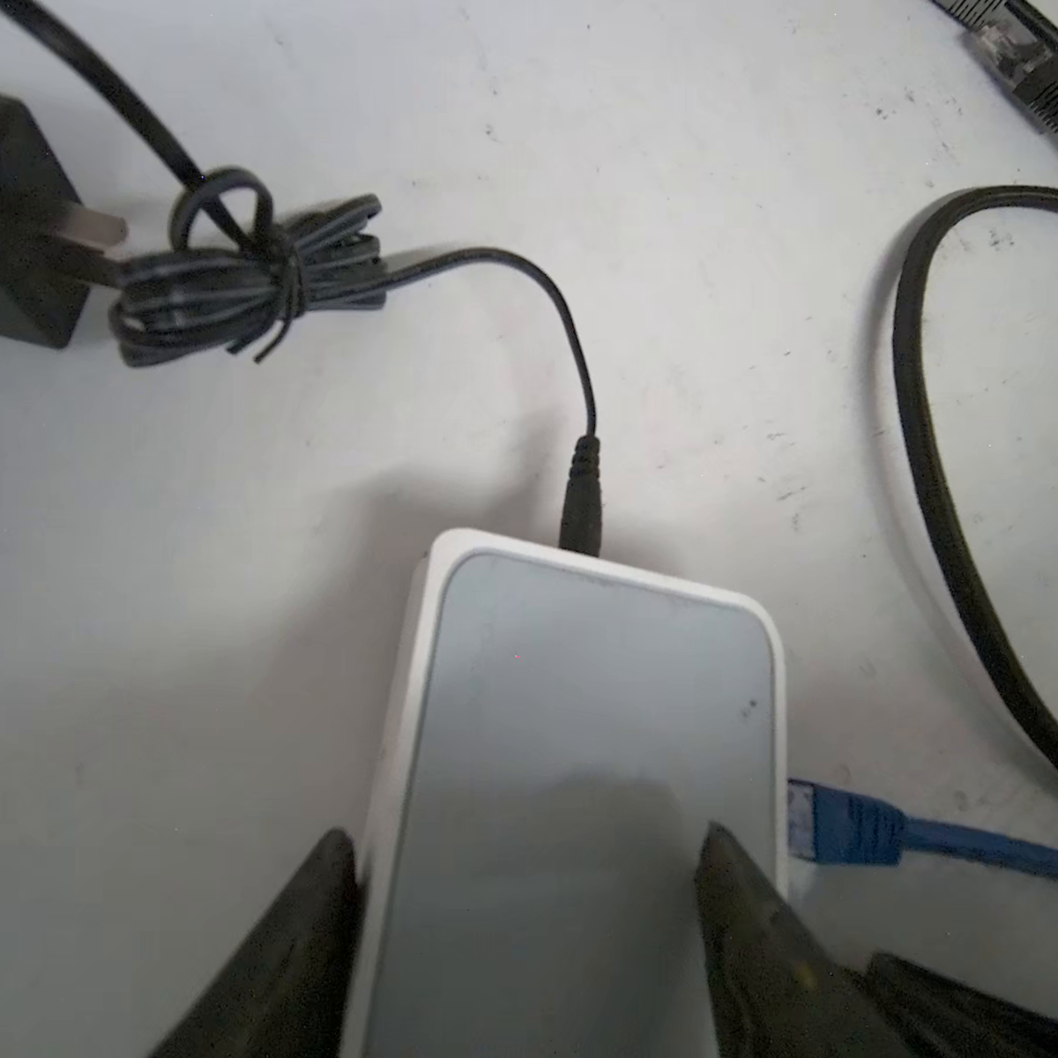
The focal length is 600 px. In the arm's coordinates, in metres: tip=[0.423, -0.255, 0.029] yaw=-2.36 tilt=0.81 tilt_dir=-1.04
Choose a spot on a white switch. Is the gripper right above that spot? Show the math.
White switch: at (594, 695)
Where the gripper would land: (517, 860)
Error right in the image ≈ 0.012 m
Error up in the image ≈ 0.023 m
Image right, in the arm's axes = (cos(yaw), sin(yaw)) = (cos(-2.36), sin(-2.36)) = (-0.710, -0.704)
Image up, in the arm's axes = (-sin(yaw), cos(yaw)) = (0.704, -0.710)
Move = error right × image right + error up × image up = 0.012 × (-0.710, -0.704) + 0.023 × (0.704, -0.710) = (0.008, -0.025) m
New position = tip + move = (0.423, -0.255) + (0.008, -0.025) = (0.431, -0.280) m
Length of the move = √(0.008² + (-0.025)²) = 0.026 m
Lined up (within 0.02 m)? 0.026 ≥ 0.02, so no
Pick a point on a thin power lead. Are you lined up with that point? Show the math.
Thin power lead: at (582, 500)
Where the gripper would land: (517, 860)
Error right in the image ≈ 0.014 m
Error up in the image ≈ 0.058 m
Image right, in the arm's axes = (cos(yaw), sin(yaw)) = (cos(-2.36), sin(-2.36)) = (-0.710, -0.704)
Image up, in the arm's axes = (-sin(yaw), cos(yaw)) = (0.704, -0.710)
Move = error right × image right + error up × image up = 0.014 × (-0.710, -0.704) + 0.058 × (0.704, -0.710) = (0.031, -0.051) m
New position = tip + move = (0.423, -0.255) + (0.031, -0.051) = (0.454, -0.306) m
Length of the move = √(0.031² + (-0.051)²) = 0.060 m
Lined up (within 0.02 m)? 0.060 ≥ 0.02, so no
